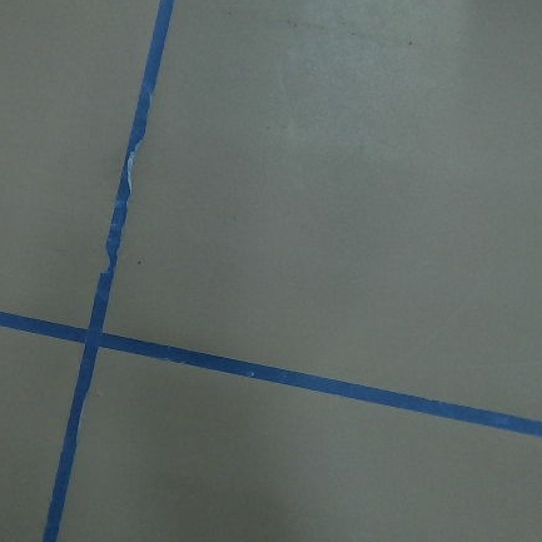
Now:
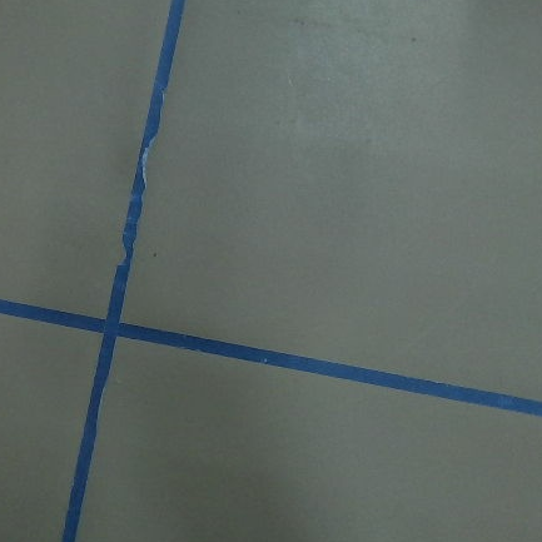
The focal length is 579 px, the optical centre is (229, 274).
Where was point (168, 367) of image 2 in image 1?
[151, 379]
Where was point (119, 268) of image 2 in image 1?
[102, 276]
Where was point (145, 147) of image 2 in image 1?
[131, 151]
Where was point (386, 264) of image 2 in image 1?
[378, 276]
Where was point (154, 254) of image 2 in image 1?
[139, 262]
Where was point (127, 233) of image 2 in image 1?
[110, 240]
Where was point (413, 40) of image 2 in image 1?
[410, 44]
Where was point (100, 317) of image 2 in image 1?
[82, 326]
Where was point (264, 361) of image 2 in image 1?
[251, 374]
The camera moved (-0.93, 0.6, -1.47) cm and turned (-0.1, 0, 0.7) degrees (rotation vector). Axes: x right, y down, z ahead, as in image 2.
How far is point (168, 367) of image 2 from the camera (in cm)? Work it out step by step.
In image 1: (151, 379)
Lens distortion: small
Without the rotation = (151, 379) rotated by (0.1, 0, -0.7) degrees = (152, 379)
Parallax in x = 152 - 168 = -16 px
Pixels from centre = 152 - 229 = -77 px
Depth = (focal length · move right - pixels from centre · move ahead) / parallax = (579 · (-0.93) - (-77) · (-1.47)) / (-16) = (-538.47 - 113.19) / (-16) = -651.66 / (-16) = 40.7 cm
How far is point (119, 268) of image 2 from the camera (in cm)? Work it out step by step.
In image 1: (102, 276)
Lens distortion: small
Without the rotation = (102, 276) rotated by (0.1, 0, -0.7) degrees = (102, 277)
Parallax in x = 102 - 119 = -17 px
Pixels from centre = 102 - 229 = -127 px
Depth = (focal length · move right - pixels from centre · move ahead) / parallax = (579 · (-0.93) - (-127) · (-1.47)) / (-17) = (-538.47 - 186.69) / (-17) = -725.16 / (-17) = 42.7 cm
